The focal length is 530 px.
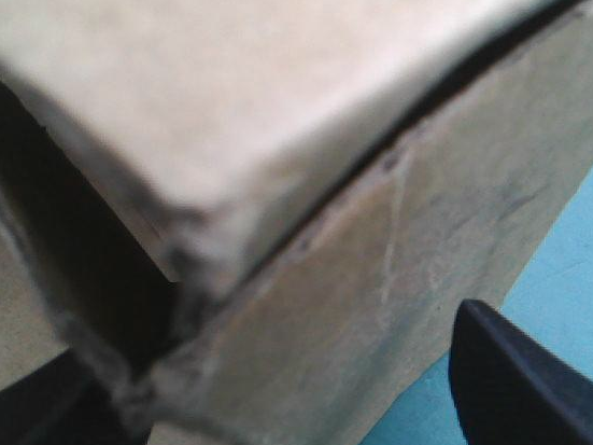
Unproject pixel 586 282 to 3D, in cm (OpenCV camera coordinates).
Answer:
(12.4, 2.6, 22.9)

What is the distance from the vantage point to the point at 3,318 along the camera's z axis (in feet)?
0.835

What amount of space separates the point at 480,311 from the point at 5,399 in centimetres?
8.6

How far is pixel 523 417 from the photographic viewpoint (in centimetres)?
8.8

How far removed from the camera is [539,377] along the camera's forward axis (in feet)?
0.286

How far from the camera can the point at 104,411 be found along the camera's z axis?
9.0 centimetres

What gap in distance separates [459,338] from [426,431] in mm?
113

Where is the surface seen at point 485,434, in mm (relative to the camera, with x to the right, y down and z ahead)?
(36, 40, 104)

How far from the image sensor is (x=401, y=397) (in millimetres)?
221

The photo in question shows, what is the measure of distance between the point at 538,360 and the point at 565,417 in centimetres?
1.8

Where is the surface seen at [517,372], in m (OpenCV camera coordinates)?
(0.037, 0.025, 0.091)

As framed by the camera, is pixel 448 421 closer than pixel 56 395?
No

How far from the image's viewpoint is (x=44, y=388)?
82 millimetres

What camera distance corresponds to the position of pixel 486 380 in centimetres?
10.2

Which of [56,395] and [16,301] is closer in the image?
[56,395]

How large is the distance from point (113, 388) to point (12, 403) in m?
0.018

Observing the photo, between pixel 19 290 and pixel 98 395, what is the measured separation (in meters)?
0.200

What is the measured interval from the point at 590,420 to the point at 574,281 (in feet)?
0.571

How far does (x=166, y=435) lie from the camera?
225 mm

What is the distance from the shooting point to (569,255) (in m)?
0.235
